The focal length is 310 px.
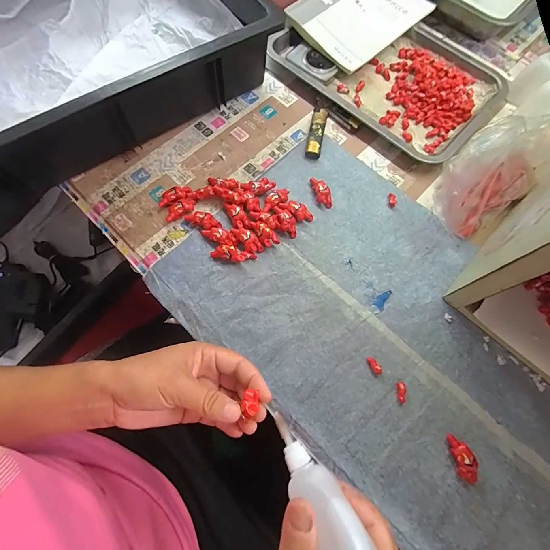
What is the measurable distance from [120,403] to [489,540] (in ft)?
1.121

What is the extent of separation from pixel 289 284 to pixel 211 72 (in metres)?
0.262

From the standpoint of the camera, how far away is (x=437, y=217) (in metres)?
0.386

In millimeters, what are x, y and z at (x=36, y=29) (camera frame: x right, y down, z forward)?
(-337, -347, 438)

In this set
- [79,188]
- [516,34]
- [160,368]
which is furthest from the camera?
[516,34]

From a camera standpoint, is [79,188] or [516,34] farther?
[516,34]

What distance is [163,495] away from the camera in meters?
0.348

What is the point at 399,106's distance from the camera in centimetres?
43.8

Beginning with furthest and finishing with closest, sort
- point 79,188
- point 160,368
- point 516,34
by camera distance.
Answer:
point 516,34 > point 79,188 > point 160,368

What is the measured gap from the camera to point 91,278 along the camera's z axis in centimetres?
60.8

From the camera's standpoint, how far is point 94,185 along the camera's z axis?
1.250 feet

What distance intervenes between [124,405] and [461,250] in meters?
0.390

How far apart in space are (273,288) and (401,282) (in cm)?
14.6

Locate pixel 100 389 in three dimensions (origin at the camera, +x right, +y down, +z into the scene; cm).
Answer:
(-14.2, 9.4, 25.3)

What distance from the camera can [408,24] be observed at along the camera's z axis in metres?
0.472

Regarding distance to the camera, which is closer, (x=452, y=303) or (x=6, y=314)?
(x=452, y=303)

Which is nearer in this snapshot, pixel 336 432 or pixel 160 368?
pixel 160 368

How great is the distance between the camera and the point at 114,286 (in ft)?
1.729

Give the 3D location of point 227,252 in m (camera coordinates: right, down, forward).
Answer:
(-0.052, -0.024, 0.342)

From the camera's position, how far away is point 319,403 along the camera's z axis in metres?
0.307

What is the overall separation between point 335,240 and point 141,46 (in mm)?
395

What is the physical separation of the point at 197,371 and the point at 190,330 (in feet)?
0.215

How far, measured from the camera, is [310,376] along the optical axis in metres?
0.316
